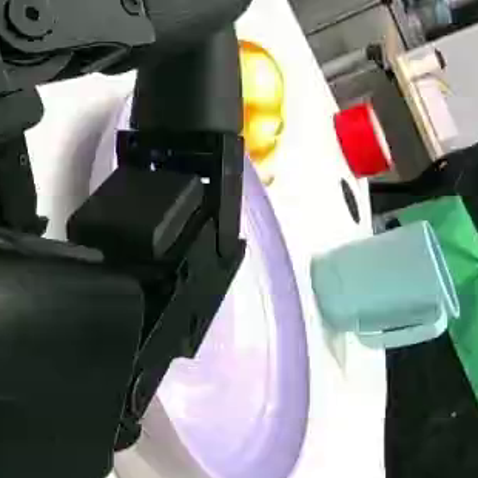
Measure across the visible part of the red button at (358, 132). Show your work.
Real size ≈ 9.2 cm
Endpoints: (349, 107), (375, 175)
Size in pixels = sqrt((375 - 349)^2 + (175 - 107)^2) = 73 px
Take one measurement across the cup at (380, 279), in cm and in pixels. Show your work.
Real size ≈ 8.4 cm
Endpoints: (367, 239), (403, 345)
Size in pixels = sqrt((403 - 367)^2 + (345 - 239)^2) = 112 px
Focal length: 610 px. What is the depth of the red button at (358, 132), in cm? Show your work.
Depth = focal length * real size / size in pixels = 610 * 9.2 / 73 = 76.9 cm
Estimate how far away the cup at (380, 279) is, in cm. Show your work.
Depth = focal length * real size / size in pixels = 610 * 8.4 / 112 = 45.8 cm
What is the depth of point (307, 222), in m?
0.534
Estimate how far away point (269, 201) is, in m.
0.368
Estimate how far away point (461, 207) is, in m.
1.071
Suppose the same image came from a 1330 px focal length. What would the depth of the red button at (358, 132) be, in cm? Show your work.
Depth = focal length * real size / size in pixels = 1330 * 9.2 / 73 = 167.6 cm
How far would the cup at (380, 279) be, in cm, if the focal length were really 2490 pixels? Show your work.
Depth = focal length * real size / size in pixels = 2490 * 8.4 / 112 = 186.8 cm
